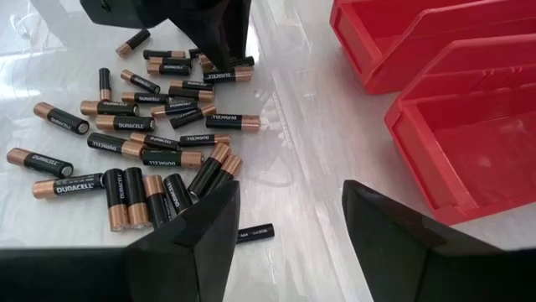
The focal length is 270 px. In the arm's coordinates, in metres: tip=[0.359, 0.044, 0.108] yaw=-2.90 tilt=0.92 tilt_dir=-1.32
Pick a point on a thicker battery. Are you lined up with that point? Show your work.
Thicker battery: at (45, 110)
Where the gripper would land if lowered vertically: (281, 252)
Gap right in the image: about -0.209 m
Gap up in the image: about 0.113 m
Image right, in the arm's axes = (cos(yaw), sin(yaw)) = (cos(-2.90), sin(-2.90)) = (-0.971, -0.239)
Image up, in the arm's axes = (-sin(yaw), cos(yaw)) = (0.239, -0.971)
Move = gap right * image right + gap up * image up = -0.209 * (-0.971, -0.239) + 0.113 * (0.239, -0.971) = (0.230, -0.060) m
Goal = tip + move = (0.359, 0.044) + (0.230, -0.060) = (0.589, -0.016) m
Length of the move = sqrt(0.230^2 + (-0.060)^2) = 0.238 m
Lined up (within 0.02 m)? 0.238 >= 0.02, so no
